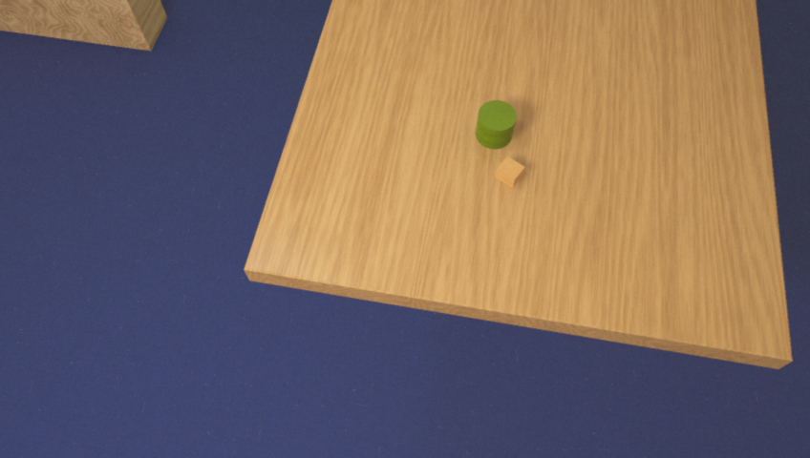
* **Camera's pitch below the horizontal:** 61 degrees
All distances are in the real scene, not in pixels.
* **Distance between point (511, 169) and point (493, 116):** 6.1 cm
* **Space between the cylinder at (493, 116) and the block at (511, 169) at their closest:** 2.2 cm
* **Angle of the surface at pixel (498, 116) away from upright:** 90 degrees
